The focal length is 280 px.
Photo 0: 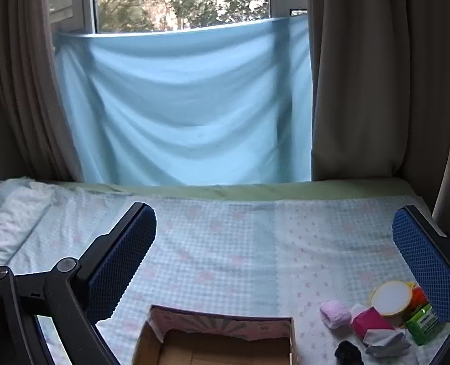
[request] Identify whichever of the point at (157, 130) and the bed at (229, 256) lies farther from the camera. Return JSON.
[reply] {"value": "point at (157, 130)"}
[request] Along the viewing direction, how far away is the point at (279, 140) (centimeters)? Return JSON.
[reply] {"value_cm": 125.0}
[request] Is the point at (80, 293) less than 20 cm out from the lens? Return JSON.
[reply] {"value": true}
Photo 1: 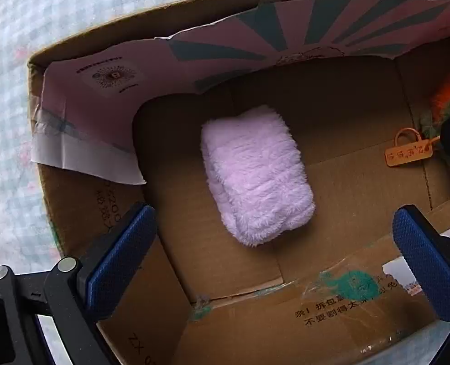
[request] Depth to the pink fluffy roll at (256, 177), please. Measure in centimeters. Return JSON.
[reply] {"value_cm": 14.1}
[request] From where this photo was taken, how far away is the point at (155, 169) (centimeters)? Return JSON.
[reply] {"value_cm": 19.2}
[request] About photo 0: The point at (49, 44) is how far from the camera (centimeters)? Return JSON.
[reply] {"value_cm": 98.2}
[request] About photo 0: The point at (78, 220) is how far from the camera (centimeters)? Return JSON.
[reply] {"value_cm": 103.2}
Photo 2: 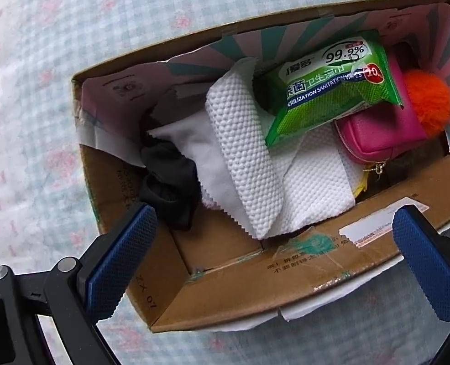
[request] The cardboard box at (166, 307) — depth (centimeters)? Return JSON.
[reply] {"value_cm": 18.6}
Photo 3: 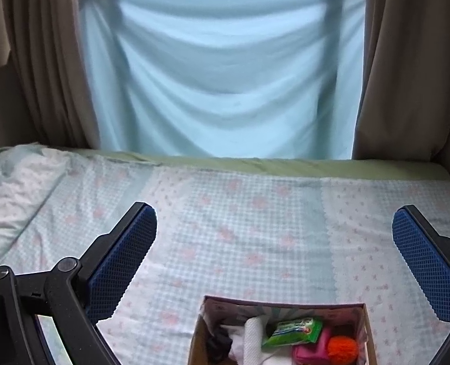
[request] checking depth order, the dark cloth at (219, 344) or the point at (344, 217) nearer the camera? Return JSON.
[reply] {"value": "dark cloth at (219, 344)"}
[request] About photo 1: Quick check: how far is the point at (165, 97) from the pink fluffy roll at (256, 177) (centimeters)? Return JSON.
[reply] {"value_cm": 8.9}
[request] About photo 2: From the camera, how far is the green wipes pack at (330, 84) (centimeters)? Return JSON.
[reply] {"value_cm": 17.4}
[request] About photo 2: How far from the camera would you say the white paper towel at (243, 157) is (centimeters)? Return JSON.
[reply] {"value_cm": 19.9}
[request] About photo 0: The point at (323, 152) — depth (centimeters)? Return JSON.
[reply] {"value_cm": 102.7}
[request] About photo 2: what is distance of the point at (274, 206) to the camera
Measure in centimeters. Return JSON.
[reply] {"value_cm": 20.3}
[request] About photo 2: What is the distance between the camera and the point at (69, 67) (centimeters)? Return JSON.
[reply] {"value_cm": 26.0}
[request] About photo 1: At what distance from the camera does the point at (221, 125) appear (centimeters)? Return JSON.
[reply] {"value_cm": 15.1}
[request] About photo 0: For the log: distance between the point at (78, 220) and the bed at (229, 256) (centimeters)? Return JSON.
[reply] {"value_cm": 64.1}
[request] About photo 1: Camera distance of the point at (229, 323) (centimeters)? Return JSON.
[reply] {"value_cm": 16.6}
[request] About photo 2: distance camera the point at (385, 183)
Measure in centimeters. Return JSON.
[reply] {"value_cm": 23.9}
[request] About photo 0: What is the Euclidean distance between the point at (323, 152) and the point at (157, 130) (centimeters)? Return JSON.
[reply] {"value_cm": 75.8}
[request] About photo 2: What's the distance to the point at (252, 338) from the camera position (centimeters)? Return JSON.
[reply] {"value_cm": 26.2}
